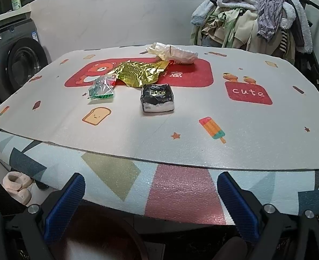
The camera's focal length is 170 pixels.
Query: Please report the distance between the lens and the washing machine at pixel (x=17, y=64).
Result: about 81 cm
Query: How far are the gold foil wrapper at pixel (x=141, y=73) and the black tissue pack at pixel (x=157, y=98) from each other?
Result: about 10 cm
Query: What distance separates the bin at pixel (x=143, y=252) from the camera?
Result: about 24 cm
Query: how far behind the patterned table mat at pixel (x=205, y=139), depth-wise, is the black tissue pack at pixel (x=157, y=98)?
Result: about 5 cm
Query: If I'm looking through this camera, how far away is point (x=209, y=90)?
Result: about 30 cm
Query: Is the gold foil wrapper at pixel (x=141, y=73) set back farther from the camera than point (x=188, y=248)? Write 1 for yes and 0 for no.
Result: 0
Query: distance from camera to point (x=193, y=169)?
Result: about 18 cm
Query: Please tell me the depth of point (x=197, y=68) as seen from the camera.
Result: about 38 cm
